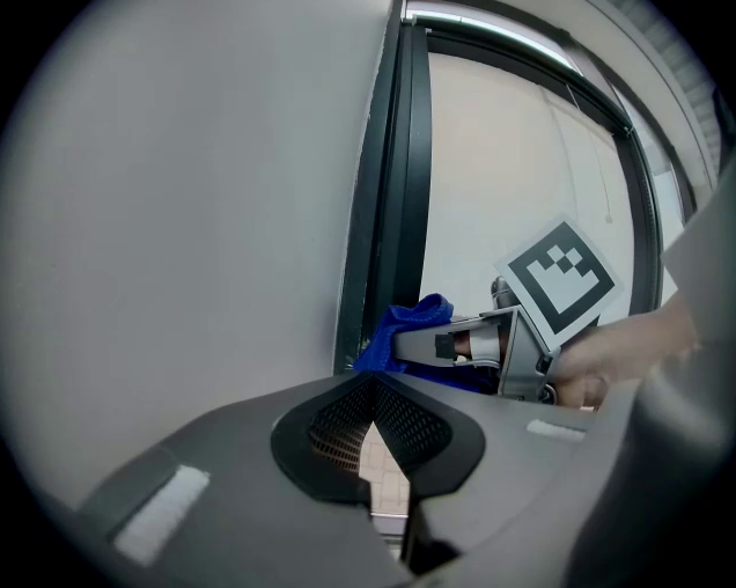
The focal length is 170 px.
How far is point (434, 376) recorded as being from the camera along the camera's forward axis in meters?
0.142

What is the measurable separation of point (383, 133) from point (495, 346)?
284 mm

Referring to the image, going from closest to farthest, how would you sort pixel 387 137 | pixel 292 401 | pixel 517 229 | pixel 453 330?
pixel 292 401, pixel 453 330, pixel 387 137, pixel 517 229

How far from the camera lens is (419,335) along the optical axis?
5.61 inches

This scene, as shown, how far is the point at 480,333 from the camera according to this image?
0.354ft

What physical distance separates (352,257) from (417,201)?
0.111m

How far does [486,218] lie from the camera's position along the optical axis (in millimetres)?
270

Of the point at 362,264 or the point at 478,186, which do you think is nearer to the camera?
the point at 362,264

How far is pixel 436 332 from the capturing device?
13.0 centimetres

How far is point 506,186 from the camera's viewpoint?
25.6 cm

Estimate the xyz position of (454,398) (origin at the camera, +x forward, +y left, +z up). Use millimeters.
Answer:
(63, -36, -44)

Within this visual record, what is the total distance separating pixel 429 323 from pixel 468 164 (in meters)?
0.325

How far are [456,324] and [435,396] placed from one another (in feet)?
0.216

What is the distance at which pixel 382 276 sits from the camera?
226 millimetres

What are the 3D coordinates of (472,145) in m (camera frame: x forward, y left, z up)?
(0.254, -0.211, 0.300)

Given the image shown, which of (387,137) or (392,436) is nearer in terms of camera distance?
(392,436)

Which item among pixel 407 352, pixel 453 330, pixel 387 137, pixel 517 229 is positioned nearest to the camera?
pixel 453 330

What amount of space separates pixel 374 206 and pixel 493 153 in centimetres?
30.9

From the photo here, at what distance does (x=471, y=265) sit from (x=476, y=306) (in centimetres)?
7.4

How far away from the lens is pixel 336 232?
195mm

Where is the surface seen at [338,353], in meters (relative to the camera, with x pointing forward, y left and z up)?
(0.233, 0.041, -0.083)

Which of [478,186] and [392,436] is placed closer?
[392,436]

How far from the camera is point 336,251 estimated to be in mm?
203
